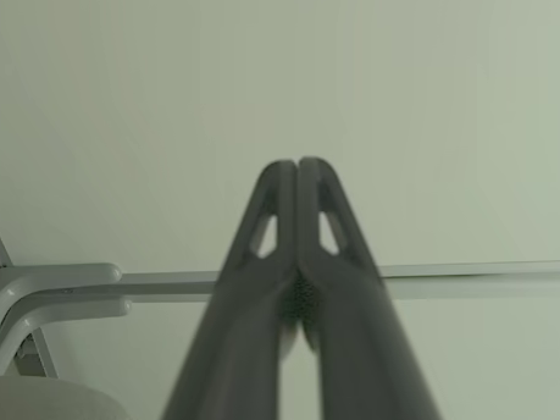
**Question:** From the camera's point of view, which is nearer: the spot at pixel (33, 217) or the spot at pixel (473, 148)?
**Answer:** The spot at pixel (473, 148)

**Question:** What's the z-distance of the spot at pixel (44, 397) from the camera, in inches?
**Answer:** 28.2 inches

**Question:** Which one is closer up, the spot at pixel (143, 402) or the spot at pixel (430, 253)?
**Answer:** The spot at pixel (430, 253)

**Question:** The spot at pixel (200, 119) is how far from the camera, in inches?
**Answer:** 29.9 inches

